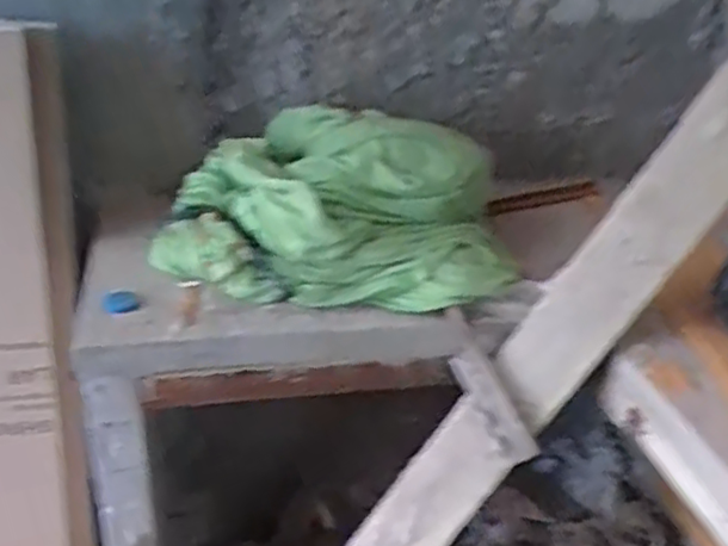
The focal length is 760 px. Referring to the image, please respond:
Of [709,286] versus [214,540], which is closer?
[709,286]

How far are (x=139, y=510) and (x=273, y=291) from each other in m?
0.495

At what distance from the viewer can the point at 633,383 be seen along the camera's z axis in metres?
1.146

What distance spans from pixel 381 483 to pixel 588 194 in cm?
77.7

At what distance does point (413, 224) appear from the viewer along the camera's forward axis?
1221 millimetres

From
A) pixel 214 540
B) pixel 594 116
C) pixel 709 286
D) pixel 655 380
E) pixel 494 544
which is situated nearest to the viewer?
pixel 655 380

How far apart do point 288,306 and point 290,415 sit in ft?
0.671

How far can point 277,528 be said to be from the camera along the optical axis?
146.6 centimetres

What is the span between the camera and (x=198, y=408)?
120.7 centimetres

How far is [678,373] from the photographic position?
109.9 cm

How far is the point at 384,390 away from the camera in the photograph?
1295 millimetres

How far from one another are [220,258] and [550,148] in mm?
786

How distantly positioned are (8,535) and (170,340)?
621 mm

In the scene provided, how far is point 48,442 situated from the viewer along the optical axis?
4.486 ft

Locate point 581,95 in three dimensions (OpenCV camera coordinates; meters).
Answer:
(0.468, -0.381, 1.640)

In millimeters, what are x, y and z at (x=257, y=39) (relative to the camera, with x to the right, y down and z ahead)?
(-181, -395, 1291)

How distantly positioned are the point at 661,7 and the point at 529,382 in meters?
0.880

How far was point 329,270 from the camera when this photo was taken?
1196 millimetres

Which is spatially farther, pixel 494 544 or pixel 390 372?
pixel 494 544

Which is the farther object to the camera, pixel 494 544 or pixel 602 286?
pixel 494 544

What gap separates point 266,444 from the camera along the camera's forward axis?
1.322m

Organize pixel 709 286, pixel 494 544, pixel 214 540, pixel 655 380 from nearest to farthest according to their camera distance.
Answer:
1. pixel 655 380
2. pixel 709 286
3. pixel 214 540
4. pixel 494 544

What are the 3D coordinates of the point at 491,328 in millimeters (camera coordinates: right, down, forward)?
(203, 89, 1221)
